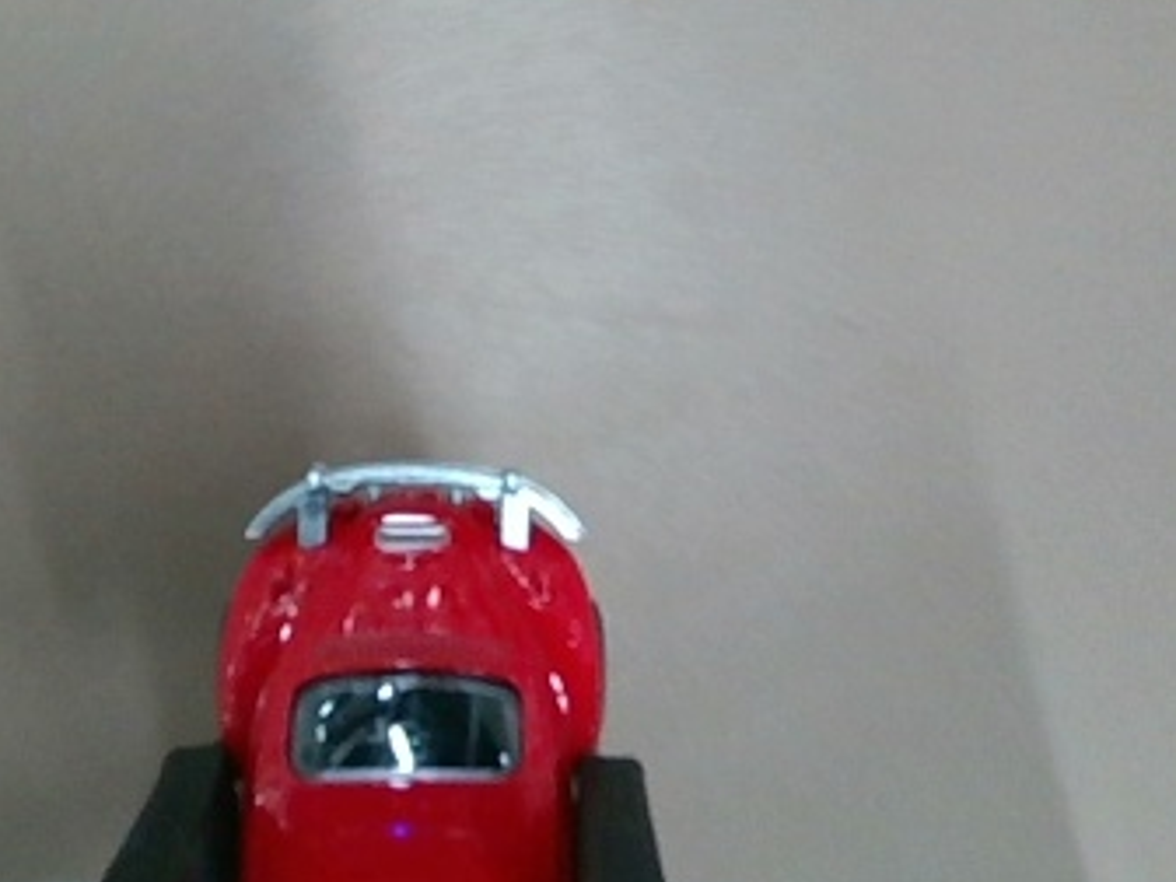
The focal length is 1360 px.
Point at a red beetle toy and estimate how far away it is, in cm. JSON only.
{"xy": [411, 848], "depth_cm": 14.0}
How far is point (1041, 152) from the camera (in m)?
0.245
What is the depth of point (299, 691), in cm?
14.5
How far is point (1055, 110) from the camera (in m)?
0.244
